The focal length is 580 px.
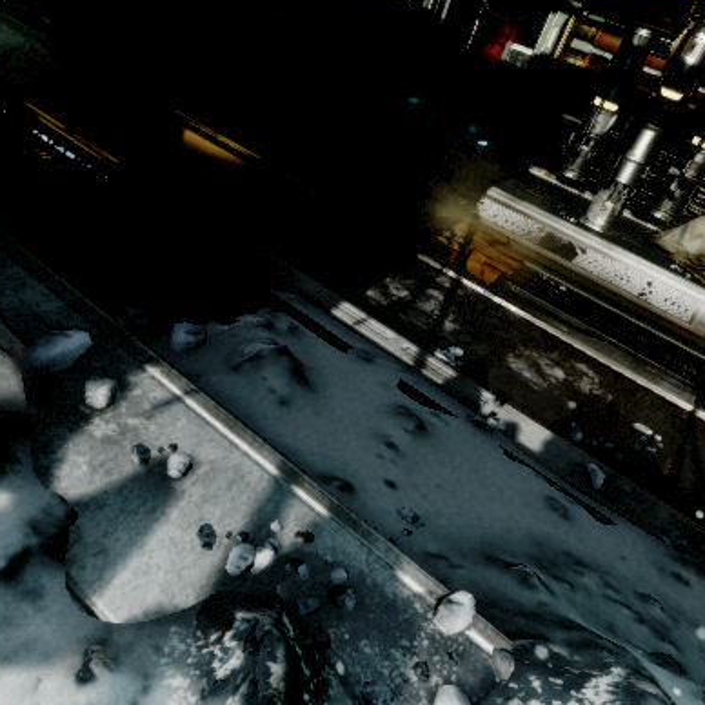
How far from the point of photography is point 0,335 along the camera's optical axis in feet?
5.24

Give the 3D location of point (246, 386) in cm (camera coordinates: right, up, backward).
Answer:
(-51, -17, -284)

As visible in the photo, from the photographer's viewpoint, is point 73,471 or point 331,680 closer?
point 331,680

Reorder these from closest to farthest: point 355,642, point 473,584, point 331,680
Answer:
point 331,680 → point 355,642 → point 473,584

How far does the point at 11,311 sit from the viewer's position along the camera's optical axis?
87.9 inches

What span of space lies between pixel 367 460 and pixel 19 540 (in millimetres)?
1537

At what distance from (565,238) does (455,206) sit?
1.30 metres

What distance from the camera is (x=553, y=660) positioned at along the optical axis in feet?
5.18

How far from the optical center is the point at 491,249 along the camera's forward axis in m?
5.78

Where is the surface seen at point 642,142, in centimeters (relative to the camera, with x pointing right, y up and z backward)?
(302, 217, -604)

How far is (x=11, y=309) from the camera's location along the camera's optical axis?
2.24 metres

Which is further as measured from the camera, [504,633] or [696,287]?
[696,287]

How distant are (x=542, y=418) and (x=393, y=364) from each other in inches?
39.8

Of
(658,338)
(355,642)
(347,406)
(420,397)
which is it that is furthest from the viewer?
(658,338)

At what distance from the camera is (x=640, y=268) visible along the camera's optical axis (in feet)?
19.9

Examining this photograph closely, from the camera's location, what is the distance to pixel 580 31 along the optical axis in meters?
7.51

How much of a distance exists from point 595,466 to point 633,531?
0.41 meters

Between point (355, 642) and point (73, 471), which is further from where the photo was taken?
point (73, 471)

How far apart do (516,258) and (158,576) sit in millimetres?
5113

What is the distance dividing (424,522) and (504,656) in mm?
840

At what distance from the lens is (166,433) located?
6.41ft

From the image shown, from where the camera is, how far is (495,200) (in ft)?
22.0

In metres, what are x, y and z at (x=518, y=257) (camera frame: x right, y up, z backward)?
(1.72, 0.98, -5.97)
